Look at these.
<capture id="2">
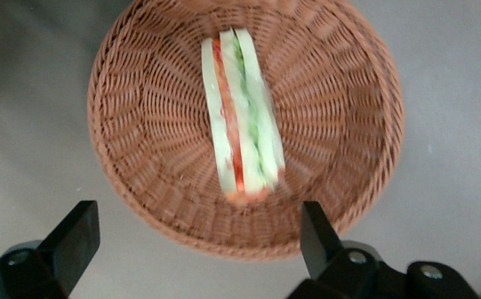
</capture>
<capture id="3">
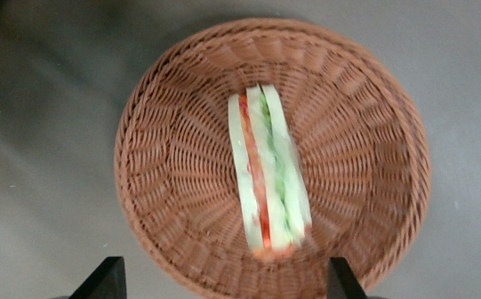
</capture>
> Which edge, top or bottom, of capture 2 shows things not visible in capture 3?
Bottom
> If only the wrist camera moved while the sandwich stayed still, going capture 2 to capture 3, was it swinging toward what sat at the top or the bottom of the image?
The top
